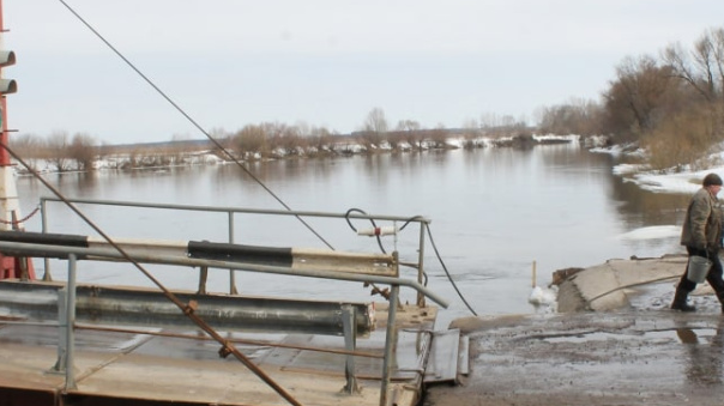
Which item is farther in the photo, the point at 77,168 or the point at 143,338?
the point at 77,168

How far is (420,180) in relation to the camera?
198ft

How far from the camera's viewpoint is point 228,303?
24.2 ft

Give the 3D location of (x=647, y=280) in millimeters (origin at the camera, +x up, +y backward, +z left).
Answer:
(-1146, -15014, -4197)

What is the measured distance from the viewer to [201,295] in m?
7.40

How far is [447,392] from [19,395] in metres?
3.24

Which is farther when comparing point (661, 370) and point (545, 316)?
point (545, 316)

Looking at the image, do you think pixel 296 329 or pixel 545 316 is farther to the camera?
pixel 545 316

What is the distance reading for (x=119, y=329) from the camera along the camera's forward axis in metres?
7.44

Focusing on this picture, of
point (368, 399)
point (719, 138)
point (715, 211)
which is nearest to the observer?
point (368, 399)

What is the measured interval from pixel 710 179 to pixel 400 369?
5.59 metres

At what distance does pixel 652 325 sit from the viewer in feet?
38.0

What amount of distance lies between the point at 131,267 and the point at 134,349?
11.7 meters

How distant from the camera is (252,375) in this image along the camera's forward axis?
779 centimetres

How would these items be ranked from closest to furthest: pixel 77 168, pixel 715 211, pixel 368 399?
1. pixel 368 399
2. pixel 715 211
3. pixel 77 168

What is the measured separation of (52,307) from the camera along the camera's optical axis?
742cm

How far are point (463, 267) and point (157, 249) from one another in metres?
11.0

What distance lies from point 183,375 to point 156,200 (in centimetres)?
3727

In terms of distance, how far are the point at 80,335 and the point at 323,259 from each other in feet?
8.10

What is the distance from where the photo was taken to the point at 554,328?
1152 cm

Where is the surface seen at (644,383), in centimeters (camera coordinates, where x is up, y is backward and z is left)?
(-151, -849, -235)

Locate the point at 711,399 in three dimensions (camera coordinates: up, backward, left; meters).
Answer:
(-1.51, -7.82, -2.68)

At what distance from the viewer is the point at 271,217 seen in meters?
33.0
